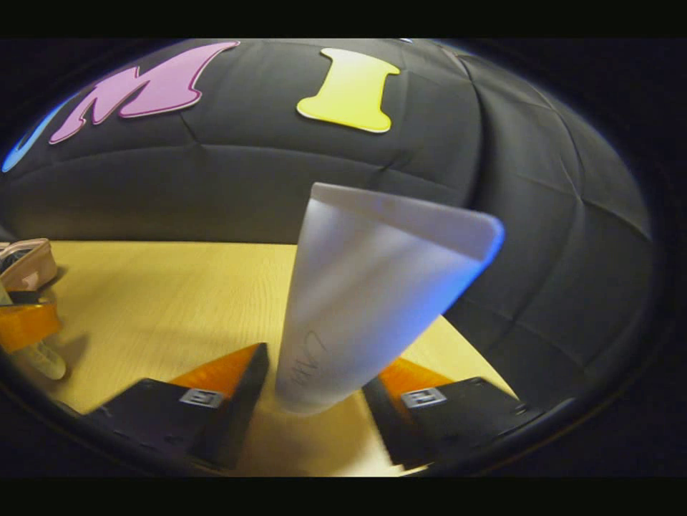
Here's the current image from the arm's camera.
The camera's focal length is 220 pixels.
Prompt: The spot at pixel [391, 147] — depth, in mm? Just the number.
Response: 361

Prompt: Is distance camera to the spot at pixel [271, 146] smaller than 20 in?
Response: yes

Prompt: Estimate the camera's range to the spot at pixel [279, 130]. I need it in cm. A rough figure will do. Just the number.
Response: 28

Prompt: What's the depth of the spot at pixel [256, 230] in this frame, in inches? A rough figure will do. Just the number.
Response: 15

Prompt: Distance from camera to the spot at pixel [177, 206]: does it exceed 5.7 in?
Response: yes

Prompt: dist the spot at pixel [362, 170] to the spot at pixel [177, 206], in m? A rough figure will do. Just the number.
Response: 0.35

